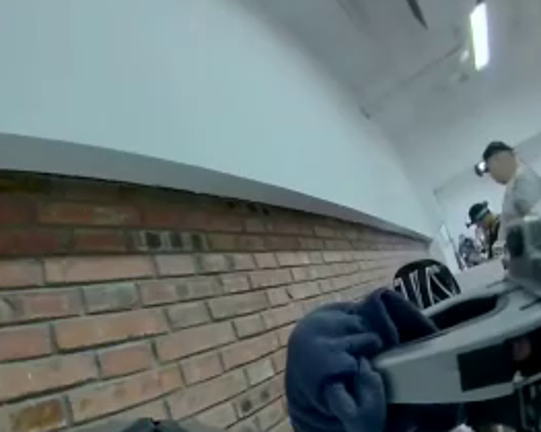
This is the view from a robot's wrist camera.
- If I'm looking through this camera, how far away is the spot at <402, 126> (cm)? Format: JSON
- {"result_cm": 399.7}
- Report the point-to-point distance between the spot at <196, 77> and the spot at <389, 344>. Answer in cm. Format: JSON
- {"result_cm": 82.6}
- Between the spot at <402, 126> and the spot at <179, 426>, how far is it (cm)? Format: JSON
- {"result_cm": 439.9}
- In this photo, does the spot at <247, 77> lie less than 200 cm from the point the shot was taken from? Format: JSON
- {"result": true}
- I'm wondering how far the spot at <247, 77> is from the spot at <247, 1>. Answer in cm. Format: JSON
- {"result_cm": 131.8}
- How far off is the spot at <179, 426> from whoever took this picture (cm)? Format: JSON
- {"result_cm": 8.5}
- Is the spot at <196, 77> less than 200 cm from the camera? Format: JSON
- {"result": true}
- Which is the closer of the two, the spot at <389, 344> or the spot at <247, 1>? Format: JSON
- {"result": "spot at <389, 344>"}
